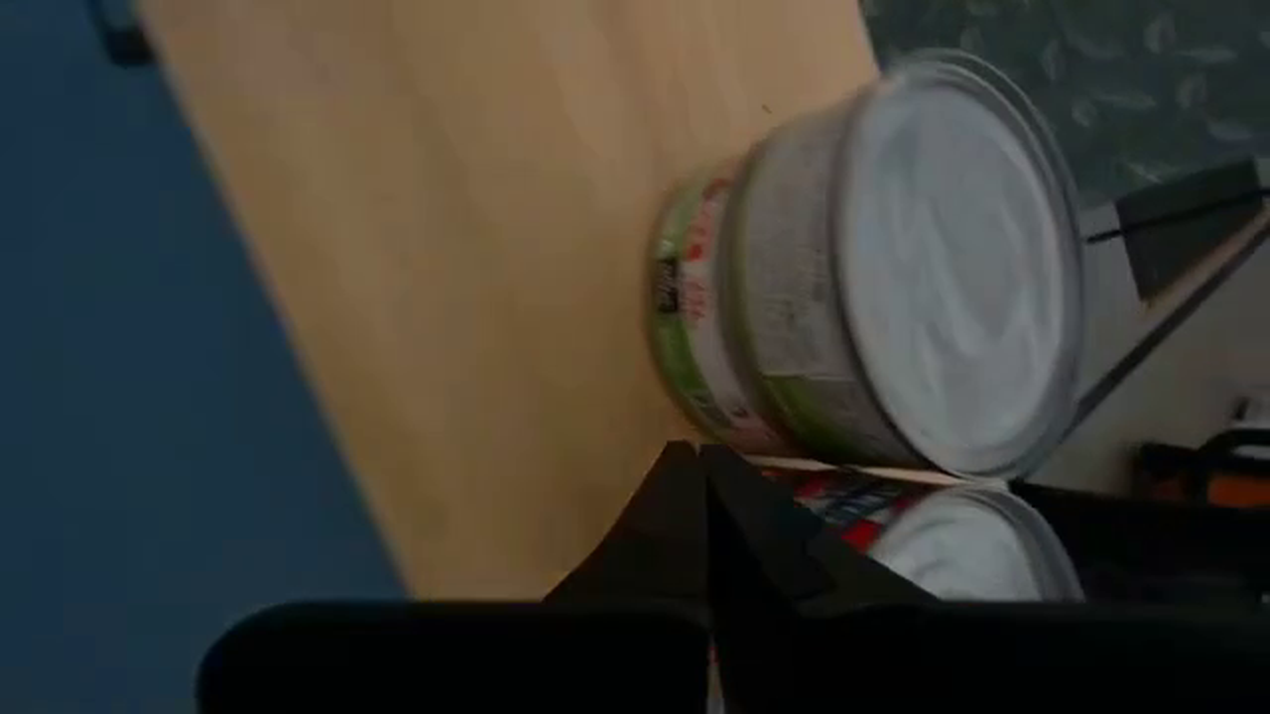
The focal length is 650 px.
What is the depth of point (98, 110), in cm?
22.6
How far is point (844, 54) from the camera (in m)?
0.20
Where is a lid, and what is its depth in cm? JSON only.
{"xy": [955, 211], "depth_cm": 12.4}
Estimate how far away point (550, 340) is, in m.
0.15
